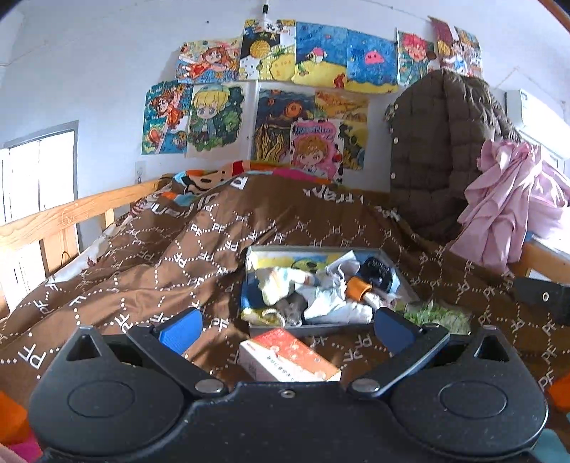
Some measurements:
How far off is the spot at (475,63) from whoever took this picture? Answer in inches. A rough figure will do. Just the number.
40
Which is closer to the camera if you compare the spot at (293,56) and the spot at (87,215)?
spot at (87,215)
Which lies at a shorter distance from the camera: the spot at (363,258) or the spot at (262,315)?
spot at (262,315)
Between the spot at (409,71) and the spot at (465,88), which is at greater depth?
spot at (409,71)
Tell me the distance between the spot at (363,258) and the spot at (87,215). Answer in inches. A rough figure will do. Just the number.
30
What is the true 3D distance from the spot at (262,315) to the spot at (475,63)? Answer in inches. A rough figure will do. Just the number.
71
